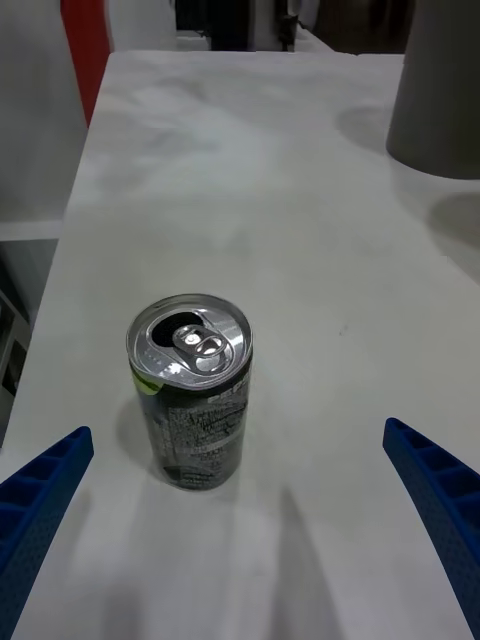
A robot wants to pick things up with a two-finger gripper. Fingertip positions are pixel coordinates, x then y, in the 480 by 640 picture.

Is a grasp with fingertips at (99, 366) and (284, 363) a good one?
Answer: Yes

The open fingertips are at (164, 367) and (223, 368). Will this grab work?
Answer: No

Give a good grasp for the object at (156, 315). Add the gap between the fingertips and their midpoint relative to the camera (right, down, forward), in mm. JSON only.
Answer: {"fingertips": [[112, 383], [271, 372]], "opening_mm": 74, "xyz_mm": [-20, 26, 183]}

